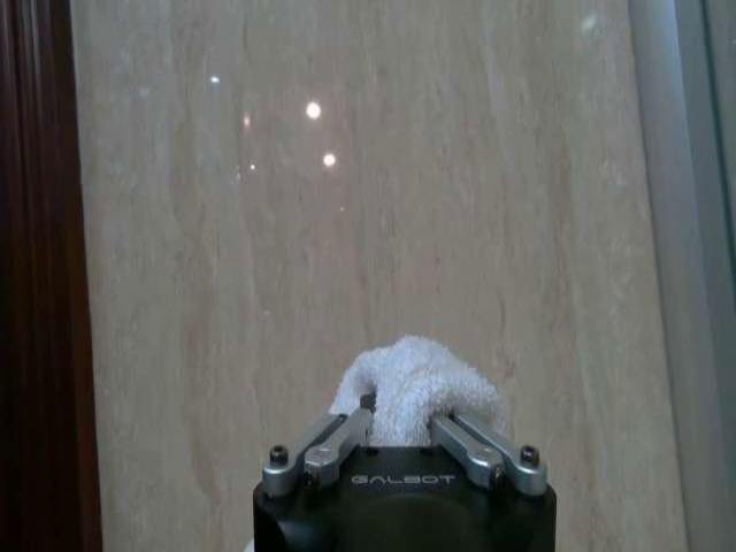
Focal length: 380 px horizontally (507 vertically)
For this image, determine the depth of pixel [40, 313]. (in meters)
0.276 meters from the camera.
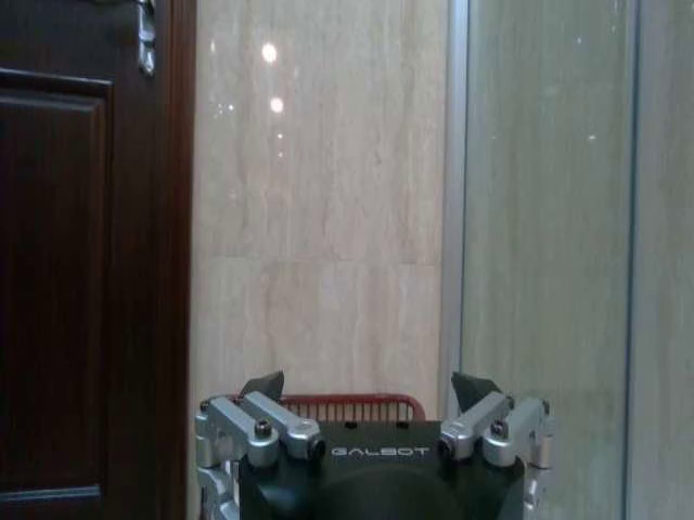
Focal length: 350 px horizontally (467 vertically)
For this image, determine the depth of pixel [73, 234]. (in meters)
0.687 meters from the camera.
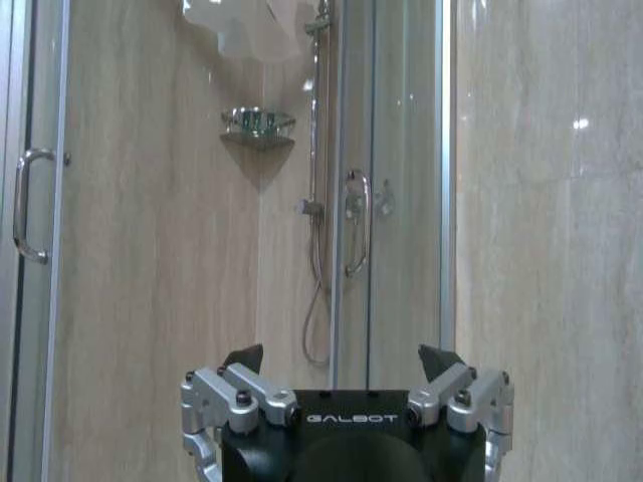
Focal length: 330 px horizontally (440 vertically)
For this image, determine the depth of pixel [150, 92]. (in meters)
1.111 meters from the camera.
